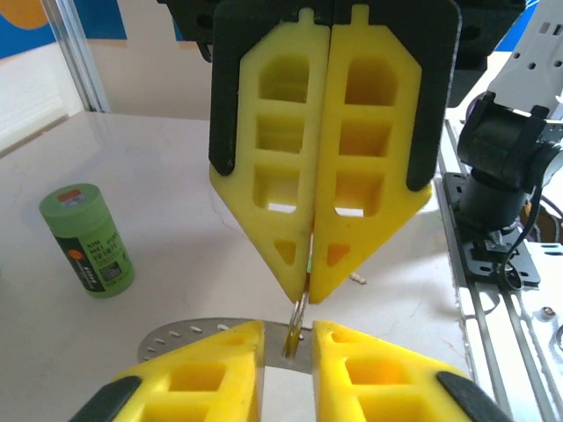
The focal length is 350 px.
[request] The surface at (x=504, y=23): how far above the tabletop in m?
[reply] around 0.259m
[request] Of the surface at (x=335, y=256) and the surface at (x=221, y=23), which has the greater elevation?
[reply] the surface at (x=221, y=23)
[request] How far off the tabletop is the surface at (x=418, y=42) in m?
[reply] around 0.261m
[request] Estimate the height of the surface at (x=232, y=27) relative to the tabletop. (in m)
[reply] around 0.263m
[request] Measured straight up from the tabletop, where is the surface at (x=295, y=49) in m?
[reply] around 0.259m
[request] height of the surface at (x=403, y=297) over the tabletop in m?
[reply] around 0.000m
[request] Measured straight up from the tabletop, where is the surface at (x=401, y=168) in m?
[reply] around 0.238m
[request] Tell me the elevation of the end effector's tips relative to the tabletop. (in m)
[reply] around 0.193m
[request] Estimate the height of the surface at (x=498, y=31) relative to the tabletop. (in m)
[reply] around 0.256m
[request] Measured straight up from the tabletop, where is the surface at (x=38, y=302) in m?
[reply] around 0.000m
